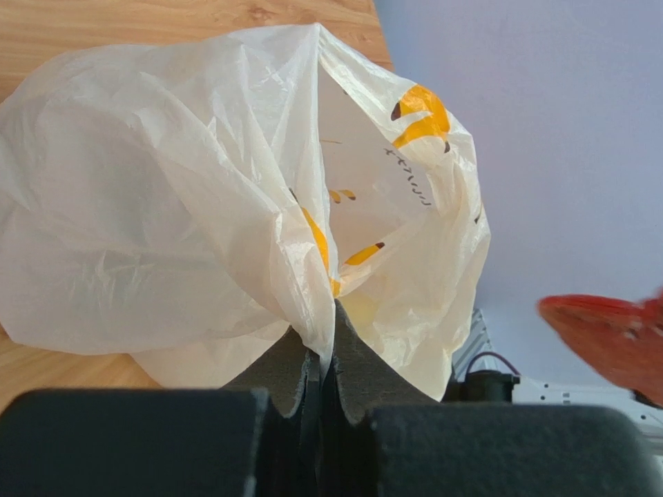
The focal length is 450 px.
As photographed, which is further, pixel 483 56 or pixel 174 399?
pixel 483 56

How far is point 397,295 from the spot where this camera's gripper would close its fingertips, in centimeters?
5.1

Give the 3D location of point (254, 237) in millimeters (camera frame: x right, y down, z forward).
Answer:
(-17, -3, 101)

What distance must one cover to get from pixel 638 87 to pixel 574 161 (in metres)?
0.146

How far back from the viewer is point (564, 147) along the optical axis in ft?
2.681

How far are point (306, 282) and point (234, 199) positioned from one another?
0.026 meters

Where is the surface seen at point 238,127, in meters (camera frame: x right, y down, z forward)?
(-0.023, -0.030, 0.111)

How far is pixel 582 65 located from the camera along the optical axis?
77.3cm

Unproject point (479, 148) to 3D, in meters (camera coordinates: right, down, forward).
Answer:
(0.294, -0.198, 0.897)

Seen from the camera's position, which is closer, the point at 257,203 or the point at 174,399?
the point at 174,399

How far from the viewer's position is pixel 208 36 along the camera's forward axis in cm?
53.0

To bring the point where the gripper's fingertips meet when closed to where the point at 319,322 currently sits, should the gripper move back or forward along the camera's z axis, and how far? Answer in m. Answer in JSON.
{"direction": "back", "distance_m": 0.052}

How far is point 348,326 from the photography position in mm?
120

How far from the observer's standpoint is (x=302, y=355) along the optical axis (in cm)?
9.9

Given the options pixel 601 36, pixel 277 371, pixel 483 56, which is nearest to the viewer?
pixel 277 371

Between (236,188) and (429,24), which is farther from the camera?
(429,24)

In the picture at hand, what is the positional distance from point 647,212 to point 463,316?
0.761 m

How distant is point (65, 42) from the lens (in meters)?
0.394

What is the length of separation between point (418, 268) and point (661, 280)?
80.7 centimetres

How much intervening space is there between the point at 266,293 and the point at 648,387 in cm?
24.0

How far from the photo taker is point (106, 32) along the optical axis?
428mm

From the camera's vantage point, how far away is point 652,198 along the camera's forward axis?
76.2 cm

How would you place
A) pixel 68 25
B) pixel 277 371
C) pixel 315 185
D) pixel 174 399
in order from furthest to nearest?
pixel 68 25 → pixel 315 185 → pixel 277 371 → pixel 174 399

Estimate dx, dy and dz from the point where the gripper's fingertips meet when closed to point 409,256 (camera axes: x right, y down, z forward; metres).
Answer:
(0.036, -0.017, 0.039)

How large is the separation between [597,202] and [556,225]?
0.078m

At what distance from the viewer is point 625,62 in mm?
740

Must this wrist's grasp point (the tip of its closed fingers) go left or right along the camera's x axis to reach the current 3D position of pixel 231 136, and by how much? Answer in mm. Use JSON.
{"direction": "left", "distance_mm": 21}
